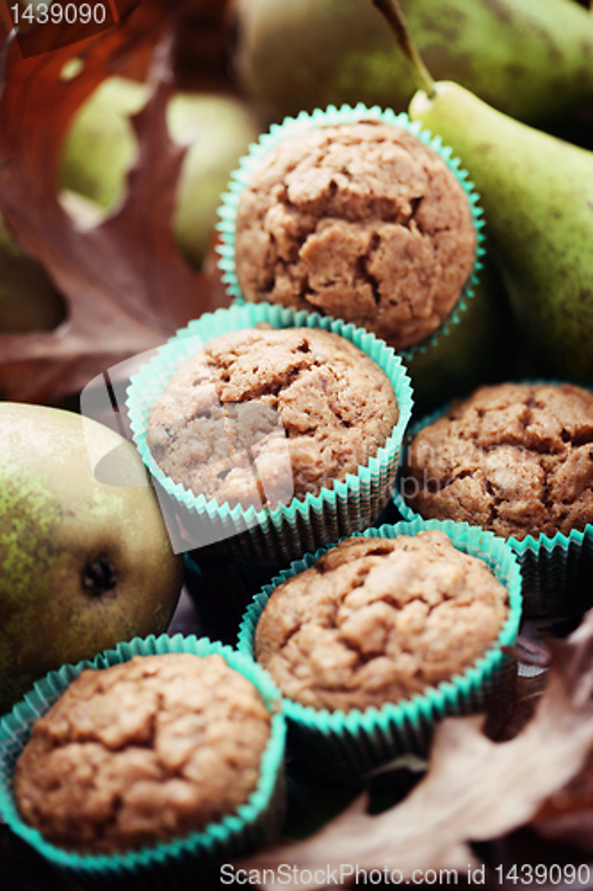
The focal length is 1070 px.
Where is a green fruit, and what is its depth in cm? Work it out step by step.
Pixel: (118, 148)
Opposite edges: (64, 150), (237, 161)
Size in the image = √((237 - 64)² + (161 - 150)²) = 173 px
Real size ≈ 6.9 cm
Depth = focal length × real size / size in the image = 1070 × 6.9 / 173 = 42.7 cm
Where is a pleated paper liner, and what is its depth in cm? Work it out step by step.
Pixel: (414, 713)
Opposite edges: (307, 760), (520, 578)
Size in the image = √((520 - 307)² + (760 - 578)²) = 280 px
Real size ≈ 6.2 cm
Depth = focal length × real size / size in the image = 1070 × 6.2 / 280 = 23.7 cm
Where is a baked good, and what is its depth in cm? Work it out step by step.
Pixel: (143, 754)
Opposite edges: (18, 804), (264, 704)
Size in the image = √((264 - 18)² + (804 - 704)²) = 266 px
Real size ≈ 5.6 cm
Depth = focal length × real size / size in the image = 1070 × 5.6 / 266 = 22.5 cm
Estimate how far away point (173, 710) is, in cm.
22.9
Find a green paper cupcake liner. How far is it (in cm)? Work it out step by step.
Pixel: (298, 514)
Opposite edges: (177, 335), (351, 531)
Size in the image = √((351 - 177)² + (531 - 335)²) = 262 px
Real size ≈ 6.7 cm
Depth = focal length × real size / size in the image = 1070 × 6.7 / 262 = 27.4 cm
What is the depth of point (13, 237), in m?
0.365
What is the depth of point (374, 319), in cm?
29.6
